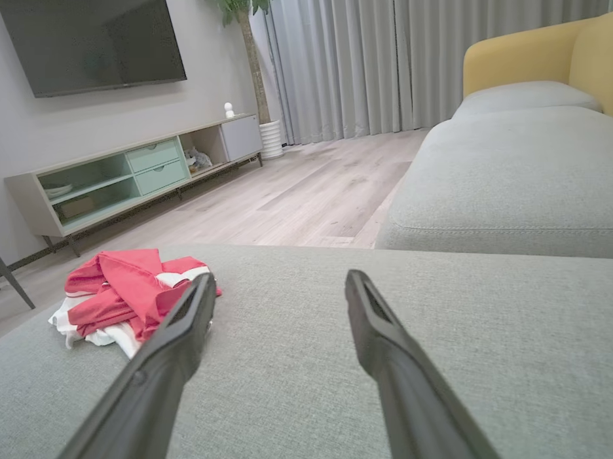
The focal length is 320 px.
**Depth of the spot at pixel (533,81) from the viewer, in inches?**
Looks like 89.6 in.

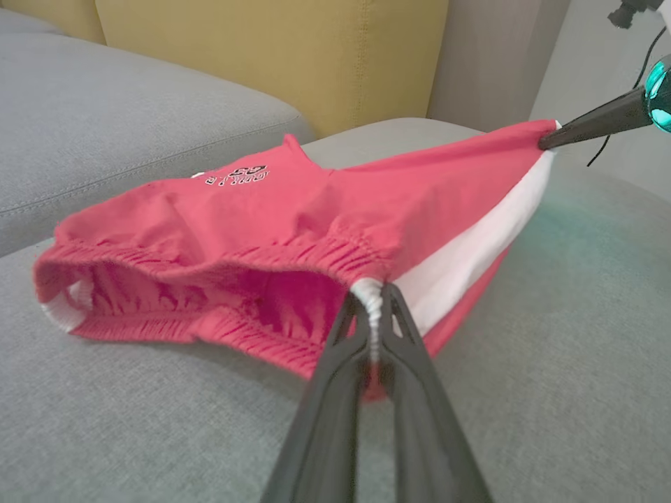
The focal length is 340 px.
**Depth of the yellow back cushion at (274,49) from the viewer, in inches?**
Looks like 28.5 in.

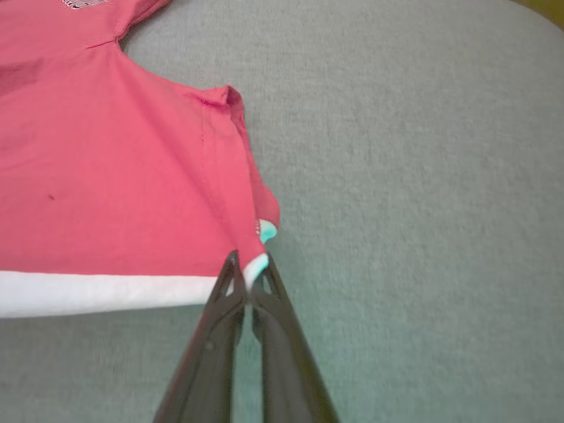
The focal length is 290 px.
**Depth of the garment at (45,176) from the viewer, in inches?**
Looks like 6.4 in.

